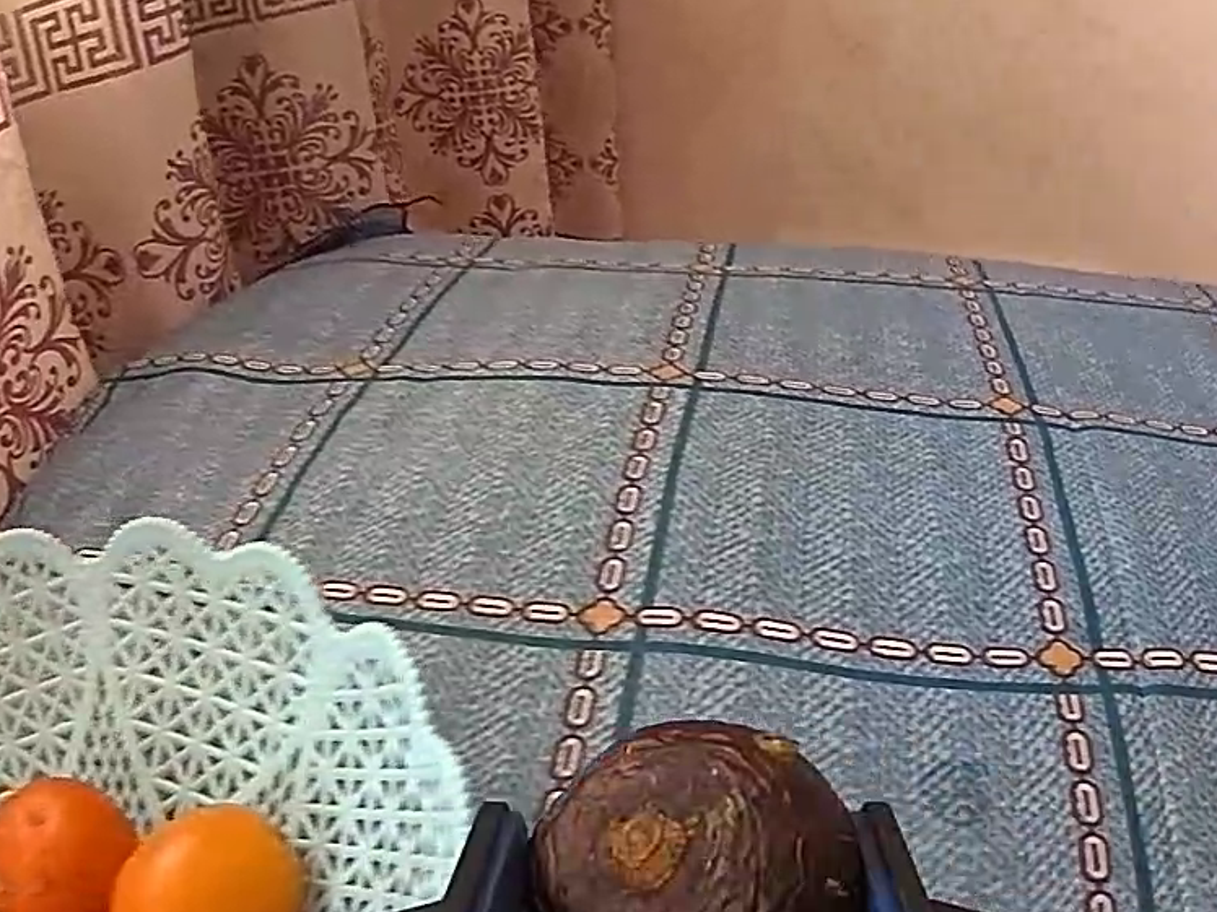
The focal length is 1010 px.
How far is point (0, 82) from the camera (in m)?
0.29
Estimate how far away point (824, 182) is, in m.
1.02
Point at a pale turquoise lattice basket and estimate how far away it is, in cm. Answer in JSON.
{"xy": [178, 672], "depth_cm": 22.3}
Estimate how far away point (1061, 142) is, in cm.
93.9
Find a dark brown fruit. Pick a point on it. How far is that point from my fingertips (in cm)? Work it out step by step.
Where the fingertips would meet: pixel (675, 845), depth ≈ 13.1 cm
Dark brown fruit: pixel (702, 855), depth ≈ 10.5 cm
Ahead = object depth - fingertip depth = 10.5 - 13.1 = -2.6 cm
Right of the fingertips ≈ 0.3 cm
Down from the fingertips ≈ -0.6 cm
Total distance = √(ahead² + right² + down²) = √((-2.6)² + 0.3² + (-0.6)²) = 2.7 cm
